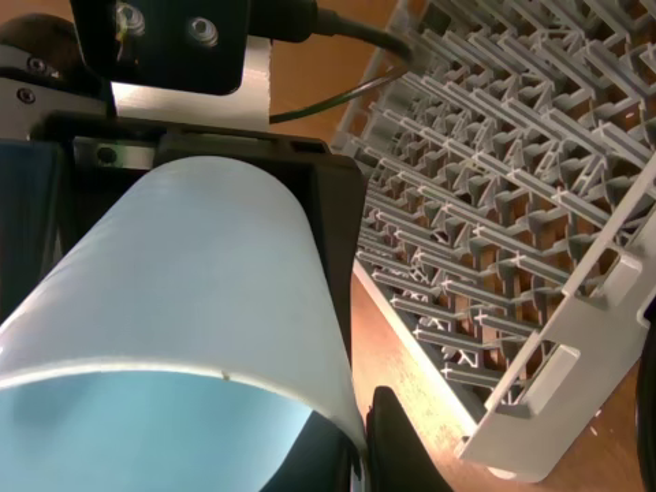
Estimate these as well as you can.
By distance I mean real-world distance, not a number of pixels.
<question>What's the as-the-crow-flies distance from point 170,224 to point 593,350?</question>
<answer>11.8 inches.</answer>
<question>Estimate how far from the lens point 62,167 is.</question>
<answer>5.2 inches.</answer>
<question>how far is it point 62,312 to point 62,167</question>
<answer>2.9 inches.</answer>
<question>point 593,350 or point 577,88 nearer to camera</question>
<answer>Point 593,350.</answer>
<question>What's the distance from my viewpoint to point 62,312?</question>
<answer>3.0 inches.</answer>
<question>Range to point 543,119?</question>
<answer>16.0 inches.</answer>
